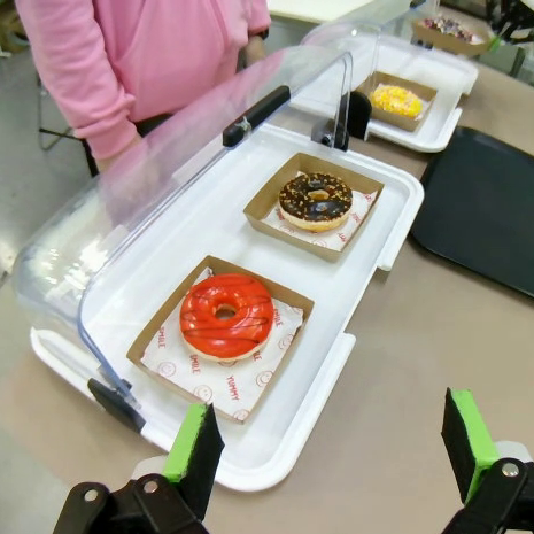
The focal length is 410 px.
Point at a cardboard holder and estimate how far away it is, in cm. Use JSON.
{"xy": [306, 163], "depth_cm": 55.4}
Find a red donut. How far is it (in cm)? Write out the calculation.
Pixel: (227, 310)
Edges: (180, 316), (272, 316)
Span in the image = 272 - 180 = 92 px
Physical span ~ 9.0 cm
Distance from the camera = focal length * physical span / span in the image = 410 * 9.0 / 92 = 40.1 cm
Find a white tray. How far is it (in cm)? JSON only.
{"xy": [263, 448], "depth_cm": 35.5}
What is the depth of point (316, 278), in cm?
46.7
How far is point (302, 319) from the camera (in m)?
0.425
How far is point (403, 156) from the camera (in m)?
0.626
